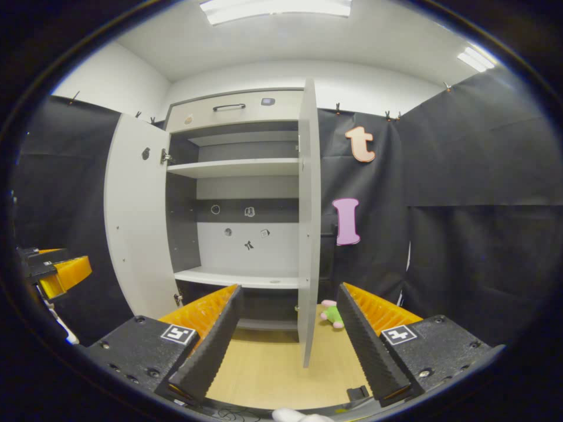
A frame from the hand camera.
Q1. In terms of distance to the camera, which is greater: pixel (279, 315) or pixel (346, 177)? Reply in plain English.
A1. Pixel (346, 177) is the more distant one.

Q2. Camera-to-pixel (255, 138) range? Measure in mm. Reply in plain English.
A2. Estimated at 736 mm.

Q3. how much further back is pixel (376, 173) compared to pixel (310, 206)
Measure in mm. Reply in plain English.
A3. Around 745 mm deeper.

Q4. Depth of pixel (276, 218) from the viewer? Measure in mm. Reply in plain English.
A4. 877 mm from the camera.

Q5. What's the spatial distance between pixel (310, 206) and pixel (346, 177)? Measure in mm. Reply in plain English.
A5. roughly 877 mm

Q6. Could you work out the distance between pixel (433, 244) and pixel (255, 138)? Measure in mm. Reply in plain English.
A6. roughly 1136 mm

Q7. What is the distance between the camera and pixel (433, 244)? Measure in mm. Reply in plain English.
A7. I'd estimate 807 mm.

Q8. Quick check: how far is pixel (276, 218) from pixel (376, 173)? Measure in mm. Reply in plain English.
A8. 709 mm

